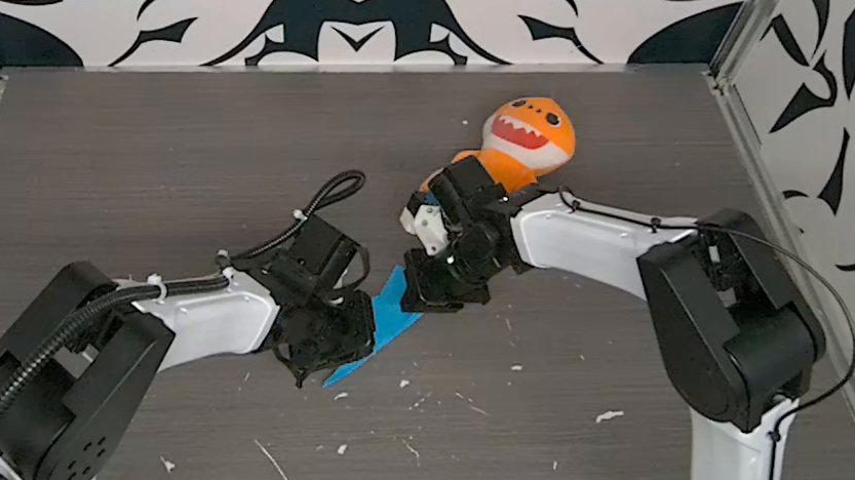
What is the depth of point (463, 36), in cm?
124.7
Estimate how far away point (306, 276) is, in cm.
76.3
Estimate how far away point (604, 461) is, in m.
0.862
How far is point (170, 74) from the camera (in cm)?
125.0
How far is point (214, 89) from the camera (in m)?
1.259
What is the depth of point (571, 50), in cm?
127.6
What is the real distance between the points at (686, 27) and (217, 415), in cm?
92.1
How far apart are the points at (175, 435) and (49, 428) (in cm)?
42.4
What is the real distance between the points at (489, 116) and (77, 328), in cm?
76.6
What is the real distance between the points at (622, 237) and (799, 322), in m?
0.130
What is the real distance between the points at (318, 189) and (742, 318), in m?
0.397
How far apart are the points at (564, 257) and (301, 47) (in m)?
0.681
